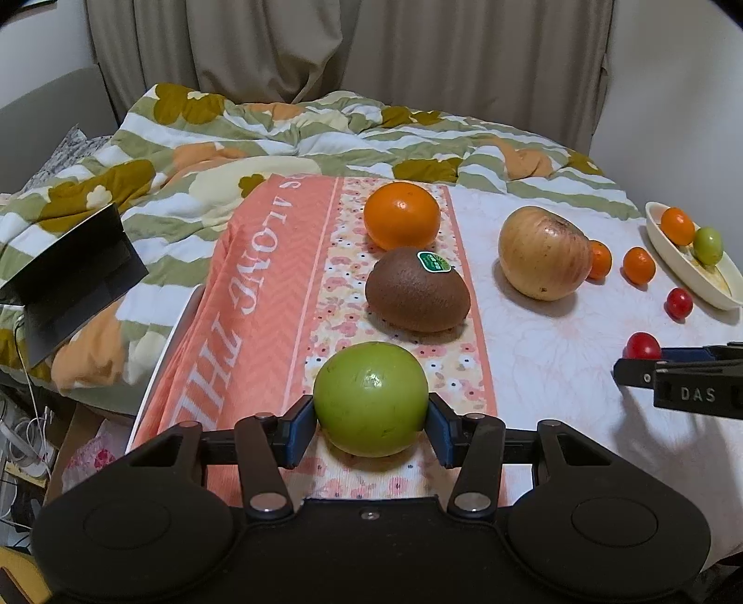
Operator: To reach the green fruit at pixel [370, 393], does the red tomato at pixel [641, 347] need to go left or right, judging by the image?
Robot: left
Operator: Does the green fruit at pixel [370, 393] come in narrower than 2 cm? Reply YES or NO.
Robot: NO
Operator: With the red tomato at pixel [641, 347] as the destination, does the green fruit at pixel [370, 393] travel closer to the camera or farther from the camera?
Robot: farther
Operator: For the large brownish fruit at pixel [413, 298] to reach the location of the green fruit at pixel [370, 393], what distances along the camera's left/right, up/down and forward/back are needed? I need it in centimeters.
Robot: 2.4 to the left, 4.0 down, 6.5 back
